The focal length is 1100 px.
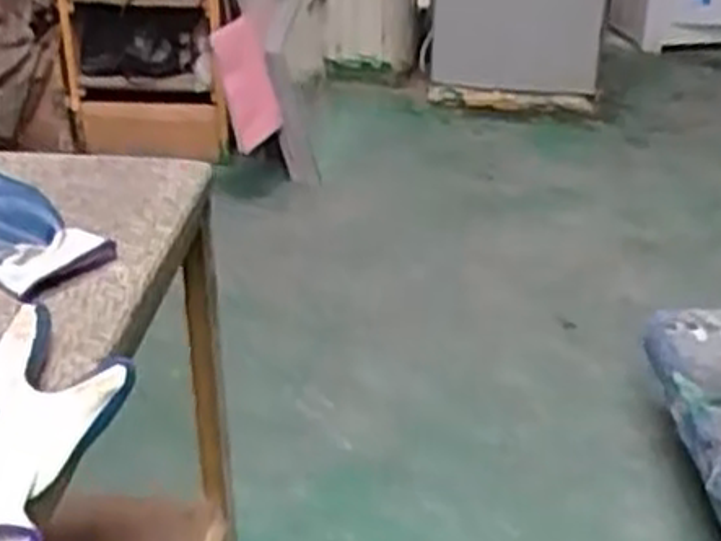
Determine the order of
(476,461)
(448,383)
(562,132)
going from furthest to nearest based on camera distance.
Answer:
1. (562,132)
2. (448,383)
3. (476,461)

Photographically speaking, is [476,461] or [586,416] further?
[586,416]

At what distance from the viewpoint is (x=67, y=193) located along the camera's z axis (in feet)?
2.808

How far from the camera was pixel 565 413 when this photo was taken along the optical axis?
151.1 cm

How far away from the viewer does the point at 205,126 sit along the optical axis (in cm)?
211.7

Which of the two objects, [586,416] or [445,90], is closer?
[586,416]

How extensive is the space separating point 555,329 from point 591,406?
0.607 ft

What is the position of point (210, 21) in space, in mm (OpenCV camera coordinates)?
(-274, -455, 2033)

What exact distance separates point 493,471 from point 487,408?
0.904 ft

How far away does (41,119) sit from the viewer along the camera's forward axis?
217.0 centimetres

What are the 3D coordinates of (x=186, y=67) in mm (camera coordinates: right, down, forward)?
(-327, -381, 2087)

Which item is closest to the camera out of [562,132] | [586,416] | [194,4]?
[586,416]

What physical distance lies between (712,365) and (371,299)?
1.941 ft

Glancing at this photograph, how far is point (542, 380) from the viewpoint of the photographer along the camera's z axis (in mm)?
1593

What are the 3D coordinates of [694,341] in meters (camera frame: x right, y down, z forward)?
(0.415, 0.088, 1.355)

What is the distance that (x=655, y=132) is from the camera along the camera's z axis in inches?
101.81

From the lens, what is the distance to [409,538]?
4.123ft

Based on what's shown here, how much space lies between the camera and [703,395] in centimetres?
126.8

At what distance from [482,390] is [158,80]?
0.922 metres

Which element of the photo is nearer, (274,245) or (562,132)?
(274,245)

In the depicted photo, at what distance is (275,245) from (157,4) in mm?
606

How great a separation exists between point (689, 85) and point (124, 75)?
1.363 m

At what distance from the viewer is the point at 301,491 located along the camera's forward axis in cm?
138.4
